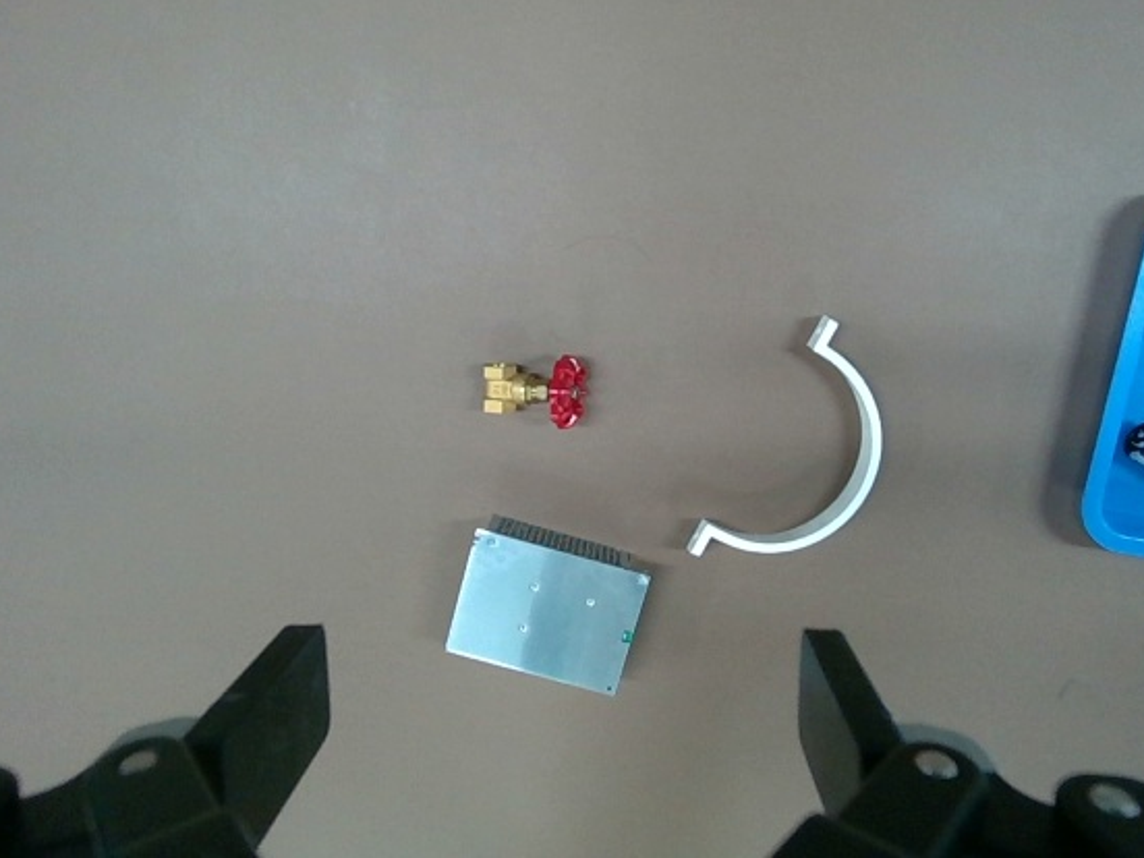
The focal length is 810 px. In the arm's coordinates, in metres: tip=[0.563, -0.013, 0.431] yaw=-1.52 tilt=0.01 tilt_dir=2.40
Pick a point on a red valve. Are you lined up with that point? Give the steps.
Red valve: at (568, 386)
Spot straight below the gripper: (606, 396)
Gap right in the image ≈ -0.024 m
Gap up in the image ≈ 0.013 m
Image right, in the arm's axes = (cos(yaw), sin(yaw)) = (cos(-1.52), sin(-1.52)) = (0.051, -0.999)
Image up, in the arm's axes = (-sin(yaw), cos(yaw)) = (0.999, 0.051)
Move = gap right * image right + gap up * image up = -0.024 * (0.051, -0.999) + 0.013 * (0.999, 0.051) = (0.012, 0.025) m
Goal = tip + move = (0.563, -0.013) + (0.012, 0.025) = (0.575, 0.012) m
Length of the move = sqrt(0.012^2 + 0.025^2) = 0.028 m
Lined up (within 0.02 m)? 0.028 >= 0.02, so no
